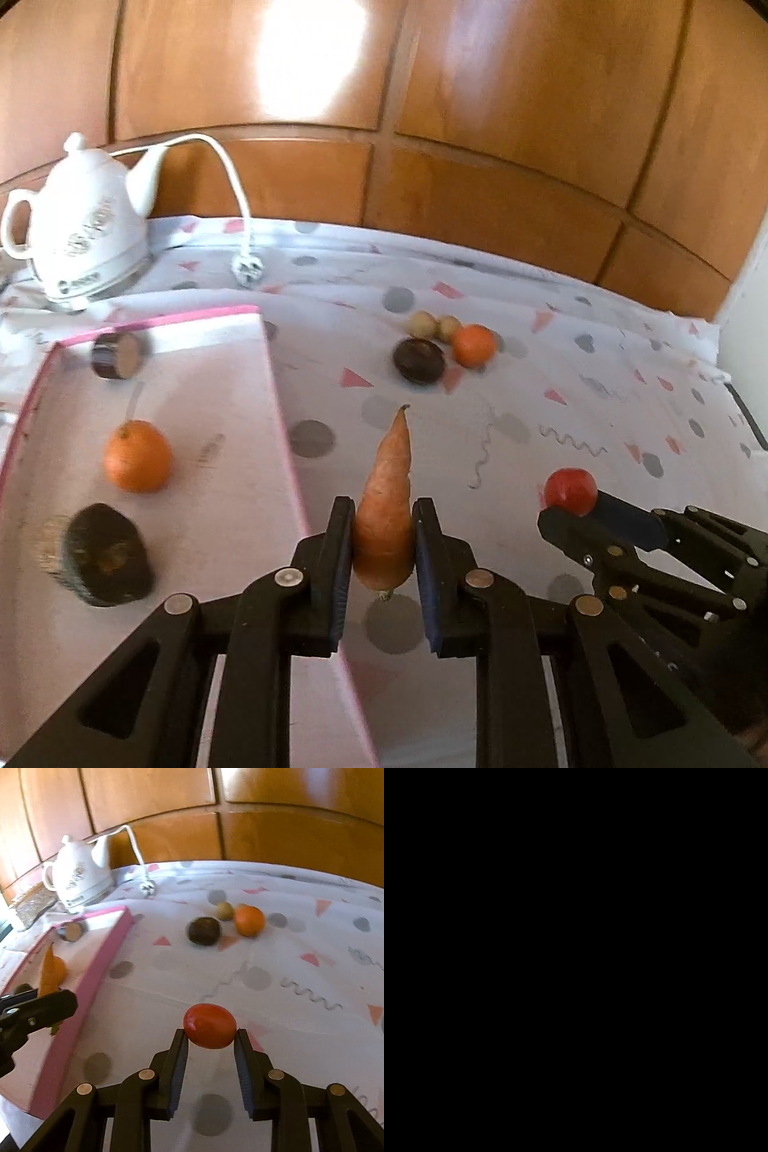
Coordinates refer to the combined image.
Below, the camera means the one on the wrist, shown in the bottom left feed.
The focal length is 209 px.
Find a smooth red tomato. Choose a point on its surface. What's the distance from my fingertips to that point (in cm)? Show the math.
Where the fingertips would meet: pixel (211, 1036), depth ~ 12.9 cm
Smooth red tomato: pixel (210, 1026), depth ~ 11.1 cm
Ahead = object depth - fingertip depth = 11.1 - 12.9 = -1.8 cm
Right of the fingertips ~ -0.1 cm
Down from the fingertips ~ -1.1 cm
Distance = sqrt(ahead**2 + right**2 + down**2) = sqrt((-1.8)**2 + (-0.1)**2 + (-1.1)**2) = 2.1 cm
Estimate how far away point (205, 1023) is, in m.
0.111
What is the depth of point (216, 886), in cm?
36.4
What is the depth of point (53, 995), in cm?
10.3
